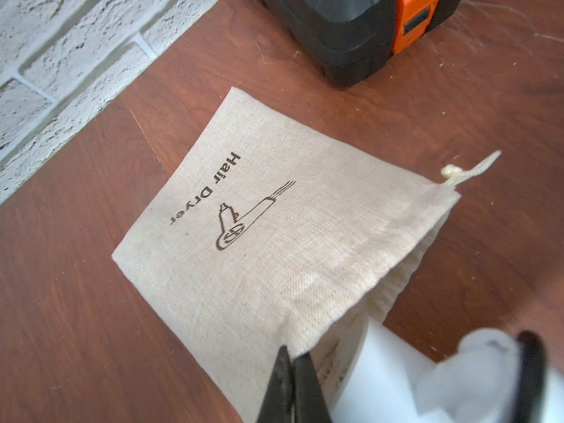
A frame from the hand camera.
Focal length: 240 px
Question: Tell me how far it is between the spot at 296,94 and the spot at 159,132. Give it in cm. Digits only.
Answer: 17

Question: Depth estimate for the spot at 256,165, please. Give it in cm. Digits only.
Answer: 24

Question: Say the depth of the spot at 296,94. Give it in cm. Digits only.
Answer: 25

Question: How much further from the camera does the spot at 159,189 appear to be than the spot at 383,159, in cm? Digits only.
Answer: 7

Question: Depth to the spot at 289,373, please. Give it in cm. Digits only.
Answer: 8

Question: Can you tell how far the spot at 159,132 is from the camera, in cm? Digits only.
Answer: 30

